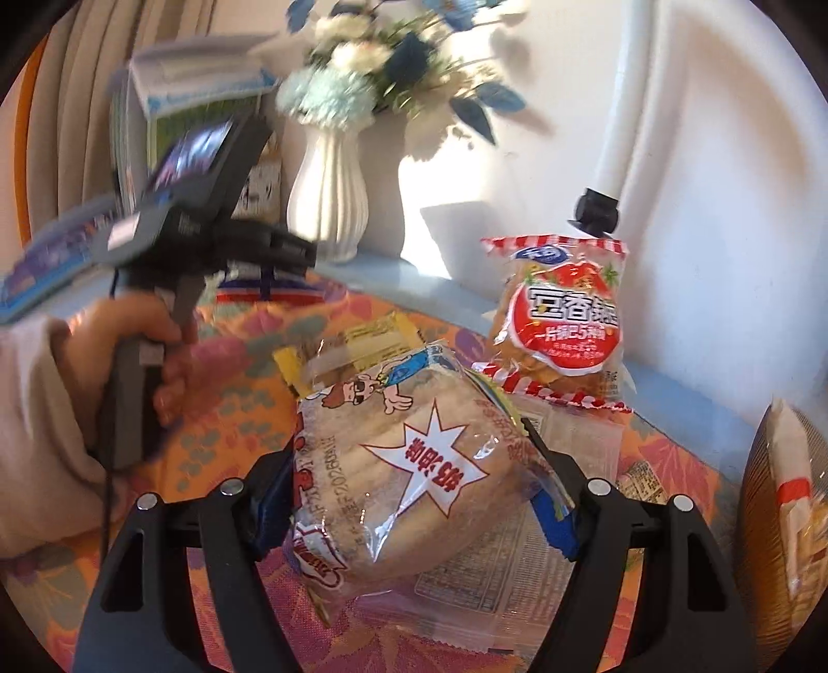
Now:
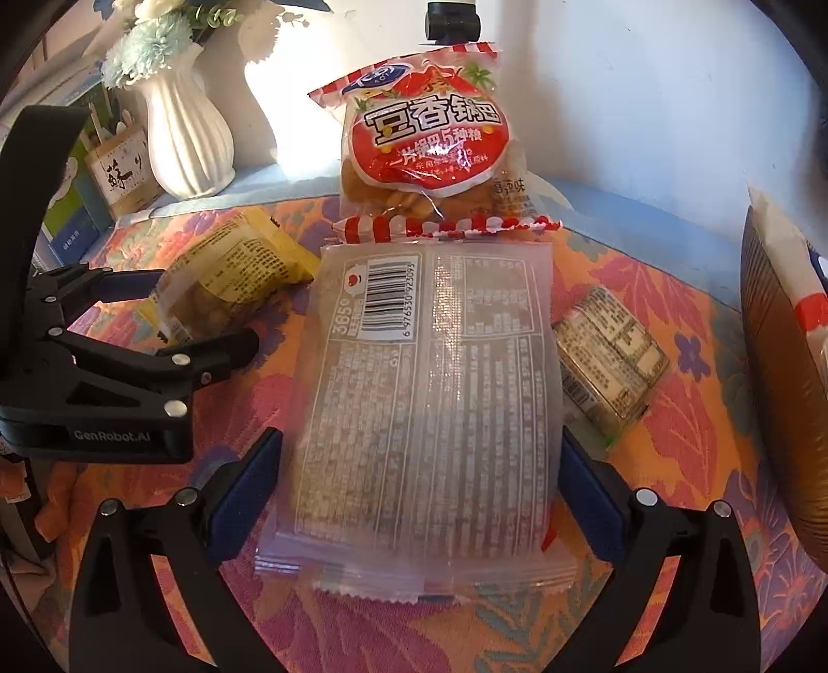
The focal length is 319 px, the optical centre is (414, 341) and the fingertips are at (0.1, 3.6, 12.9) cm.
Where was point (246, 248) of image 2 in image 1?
[399, 353]
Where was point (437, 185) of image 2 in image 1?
[564, 365]
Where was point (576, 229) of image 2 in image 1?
[639, 413]
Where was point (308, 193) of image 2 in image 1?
[442, 316]
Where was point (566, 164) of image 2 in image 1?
[641, 349]
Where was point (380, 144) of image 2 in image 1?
[533, 316]
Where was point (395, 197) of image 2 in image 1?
[528, 360]
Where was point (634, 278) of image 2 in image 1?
[667, 456]
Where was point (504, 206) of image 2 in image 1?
[600, 390]
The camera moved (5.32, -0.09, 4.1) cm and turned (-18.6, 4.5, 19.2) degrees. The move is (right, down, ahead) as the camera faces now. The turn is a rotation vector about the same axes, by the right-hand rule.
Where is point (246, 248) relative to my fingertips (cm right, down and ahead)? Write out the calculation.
Match in image 1: (399, 353)
Lens distortion: too large to triangulate
Depth by eye ≈ 13.7 cm
Right of the camera ≈ -8.3 cm
Down from the camera ≈ -4.6 cm
From the fingertips = (right, down, depth) - fingertips = (-8.3, -4.6, 13.7) - (0.1, 3.6, 12.9) = (-8.4, -8.2, 0.8) cm
Is that point where the fingertips would close? no
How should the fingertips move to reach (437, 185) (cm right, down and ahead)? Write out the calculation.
Match in image 1: (564, 365)
Lens distortion: too large to triangulate
Depth by eye ≈ 12.4 cm
Right of the camera ≈ 1.0 cm
Down from the camera ≈ -6.6 cm
From the fingertips = (right, down, depth) - fingertips = (1.0, -6.6, 12.4) - (0.1, 3.6, 12.9) = (0.9, -10.2, -0.5) cm
Is that point where the fingertips would close? no
